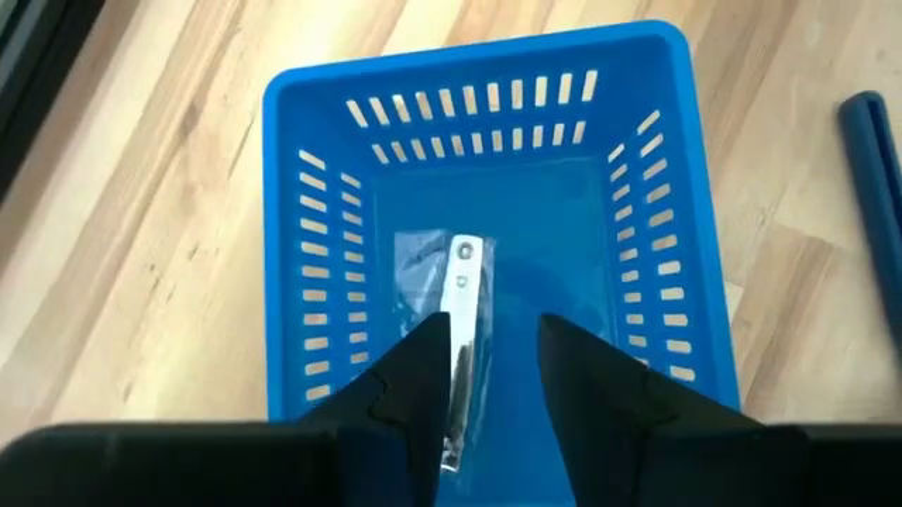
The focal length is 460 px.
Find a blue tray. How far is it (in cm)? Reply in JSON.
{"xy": [479, 71], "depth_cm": 12.2}
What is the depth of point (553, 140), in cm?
15.9
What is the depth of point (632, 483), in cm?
6.2
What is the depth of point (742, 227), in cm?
16.0
